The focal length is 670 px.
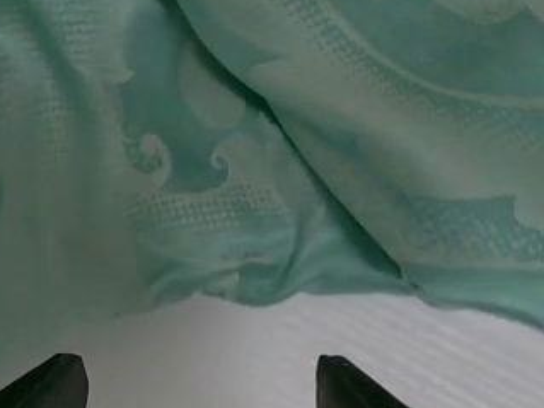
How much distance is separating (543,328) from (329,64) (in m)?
0.083

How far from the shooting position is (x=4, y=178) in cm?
17.4

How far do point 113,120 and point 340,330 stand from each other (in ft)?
0.306

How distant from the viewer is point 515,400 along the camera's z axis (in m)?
0.209

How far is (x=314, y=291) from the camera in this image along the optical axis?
20.6 cm

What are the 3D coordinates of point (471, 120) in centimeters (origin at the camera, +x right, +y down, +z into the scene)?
(4.9, -2.0, 17.1)

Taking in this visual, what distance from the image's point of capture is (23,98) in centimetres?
17.4

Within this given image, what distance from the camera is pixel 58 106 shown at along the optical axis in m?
0.179

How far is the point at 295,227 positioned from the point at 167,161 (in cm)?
4.0

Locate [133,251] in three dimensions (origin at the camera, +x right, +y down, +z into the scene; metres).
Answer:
(-0.037, 0.013, 0.178)

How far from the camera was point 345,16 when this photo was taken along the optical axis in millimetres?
177

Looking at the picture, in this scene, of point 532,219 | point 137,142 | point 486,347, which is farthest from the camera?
point 486,347

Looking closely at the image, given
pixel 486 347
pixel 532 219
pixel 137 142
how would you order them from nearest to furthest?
1. pixel 532 219
2. pixel 137 142
3. pixel 486 347

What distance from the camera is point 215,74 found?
191 millimetres

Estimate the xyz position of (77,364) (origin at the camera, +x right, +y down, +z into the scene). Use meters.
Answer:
(-0.042, 0.035, 0.140)

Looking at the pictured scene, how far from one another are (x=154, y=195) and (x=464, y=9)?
9.3cm

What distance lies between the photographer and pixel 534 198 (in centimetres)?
16.7

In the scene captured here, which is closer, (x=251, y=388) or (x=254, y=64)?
(x=254, y=64)

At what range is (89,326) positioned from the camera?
0.686ft

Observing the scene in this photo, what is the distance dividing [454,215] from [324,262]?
4.0 cm

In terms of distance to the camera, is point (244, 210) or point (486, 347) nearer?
point (244, 210)

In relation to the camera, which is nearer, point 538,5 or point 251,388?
point 538,5

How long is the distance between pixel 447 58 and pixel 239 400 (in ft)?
0.386
